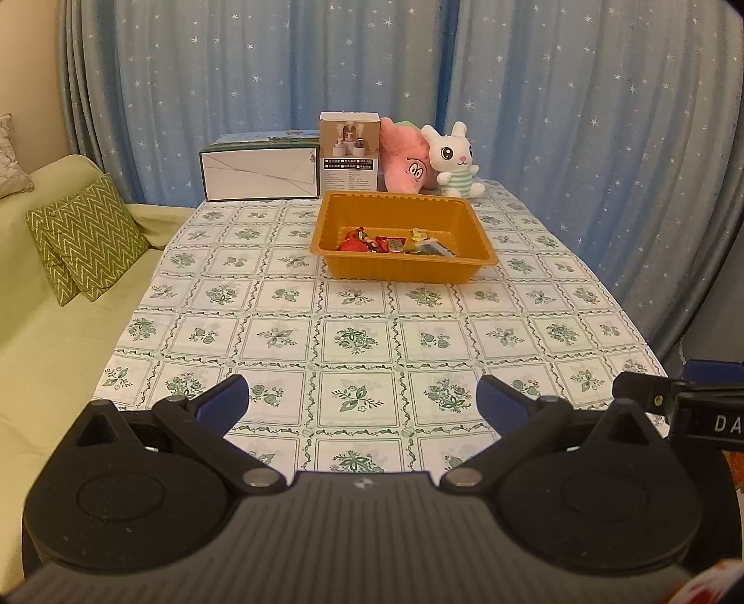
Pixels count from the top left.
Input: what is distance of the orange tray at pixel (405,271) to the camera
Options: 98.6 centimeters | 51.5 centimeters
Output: 51.5 centimeters
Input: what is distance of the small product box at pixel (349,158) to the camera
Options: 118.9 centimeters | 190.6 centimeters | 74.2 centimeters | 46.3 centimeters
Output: 74.2 centimeters
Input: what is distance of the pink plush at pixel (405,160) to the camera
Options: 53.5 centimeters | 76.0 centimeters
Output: 76.0 centimeters
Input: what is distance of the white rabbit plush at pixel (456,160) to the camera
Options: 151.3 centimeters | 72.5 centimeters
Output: 72.5 centimeters
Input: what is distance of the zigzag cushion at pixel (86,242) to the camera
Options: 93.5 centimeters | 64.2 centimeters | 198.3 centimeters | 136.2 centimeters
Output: 93.5 centimeters
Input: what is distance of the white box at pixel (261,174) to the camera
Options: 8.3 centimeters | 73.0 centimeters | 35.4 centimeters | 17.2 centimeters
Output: 73.0 centimeters
